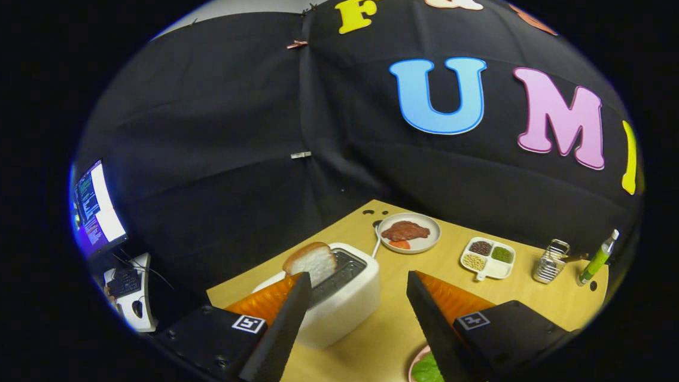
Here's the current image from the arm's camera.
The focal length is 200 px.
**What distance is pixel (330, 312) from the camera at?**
21.4 centimetres

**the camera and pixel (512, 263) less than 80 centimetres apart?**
yep

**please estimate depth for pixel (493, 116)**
39.9 centimetres

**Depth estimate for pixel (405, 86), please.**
55.8 centimetres

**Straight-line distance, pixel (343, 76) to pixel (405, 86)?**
30.7 centimetres

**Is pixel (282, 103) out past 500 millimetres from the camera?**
yep

